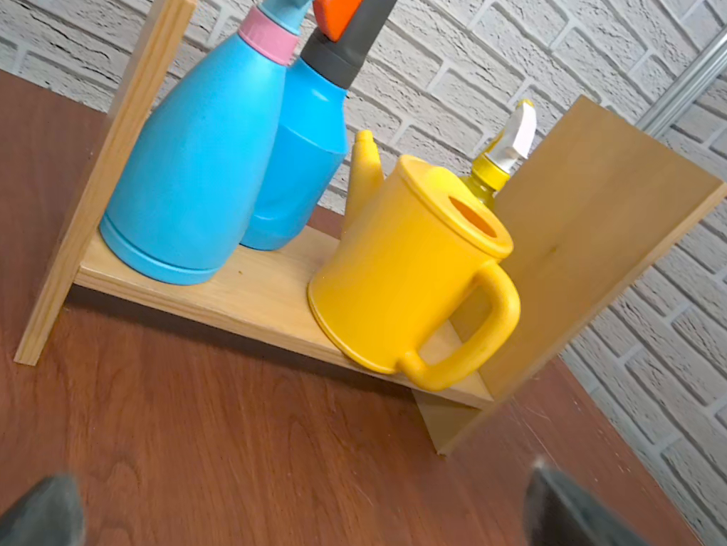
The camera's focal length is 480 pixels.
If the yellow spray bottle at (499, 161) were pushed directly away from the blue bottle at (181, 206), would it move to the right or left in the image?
Right.

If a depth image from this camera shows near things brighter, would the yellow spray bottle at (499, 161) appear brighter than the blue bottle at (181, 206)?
No.

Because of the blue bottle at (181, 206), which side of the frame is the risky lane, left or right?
Left.

